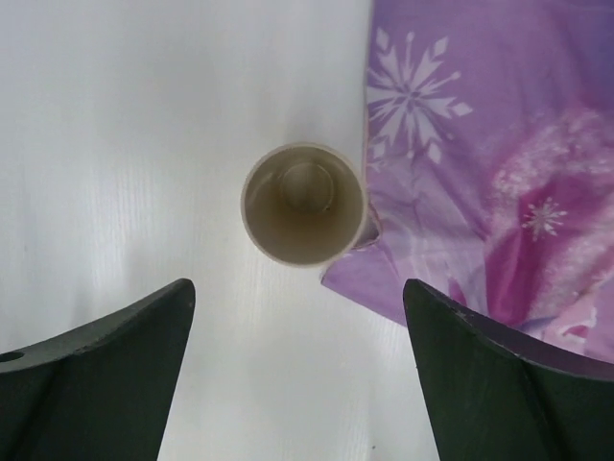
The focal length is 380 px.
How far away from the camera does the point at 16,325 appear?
411 mm

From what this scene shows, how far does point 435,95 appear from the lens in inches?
14.09

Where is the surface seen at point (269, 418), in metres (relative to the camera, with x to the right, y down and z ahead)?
(-0.044, 0.214, 0.433)

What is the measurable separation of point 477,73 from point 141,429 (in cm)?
38.5

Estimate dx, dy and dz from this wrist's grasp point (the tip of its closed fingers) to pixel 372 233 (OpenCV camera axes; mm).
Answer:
(71, -20, 237)

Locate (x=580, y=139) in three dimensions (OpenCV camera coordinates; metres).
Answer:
(0.261, -0.089, 0.353)

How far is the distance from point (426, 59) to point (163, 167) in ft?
0.901

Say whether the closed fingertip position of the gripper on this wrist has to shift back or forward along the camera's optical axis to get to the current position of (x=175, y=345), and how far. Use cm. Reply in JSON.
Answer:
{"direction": "back", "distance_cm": 2.3}

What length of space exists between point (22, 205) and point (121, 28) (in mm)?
205

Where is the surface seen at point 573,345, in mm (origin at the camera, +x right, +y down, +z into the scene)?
(285, 119, 397)

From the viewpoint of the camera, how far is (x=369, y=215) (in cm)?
38.2

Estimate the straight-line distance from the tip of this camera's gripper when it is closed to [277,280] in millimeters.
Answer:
247

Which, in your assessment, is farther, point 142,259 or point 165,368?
point 142,259

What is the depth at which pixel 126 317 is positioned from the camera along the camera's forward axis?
0.100 metres

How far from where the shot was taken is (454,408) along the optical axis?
0.100 meters

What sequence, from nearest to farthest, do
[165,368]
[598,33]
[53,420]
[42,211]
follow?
[53,420]
[165,368]
[598,33]
[42,211]

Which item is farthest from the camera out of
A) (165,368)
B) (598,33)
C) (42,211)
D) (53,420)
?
(42,211)

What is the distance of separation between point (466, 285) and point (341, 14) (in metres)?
0.296

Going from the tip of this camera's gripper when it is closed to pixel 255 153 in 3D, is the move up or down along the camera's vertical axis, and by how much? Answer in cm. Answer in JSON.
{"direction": "up", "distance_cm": 9.9}

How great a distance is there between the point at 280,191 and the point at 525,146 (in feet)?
0.806

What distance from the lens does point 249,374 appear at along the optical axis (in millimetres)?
420

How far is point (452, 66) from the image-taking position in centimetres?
35.2

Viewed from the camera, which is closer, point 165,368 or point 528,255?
point 165,368

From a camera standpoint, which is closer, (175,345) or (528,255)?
(175,345)

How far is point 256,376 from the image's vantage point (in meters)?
0.421

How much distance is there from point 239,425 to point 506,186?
39.4cm

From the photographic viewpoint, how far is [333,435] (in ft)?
1.439
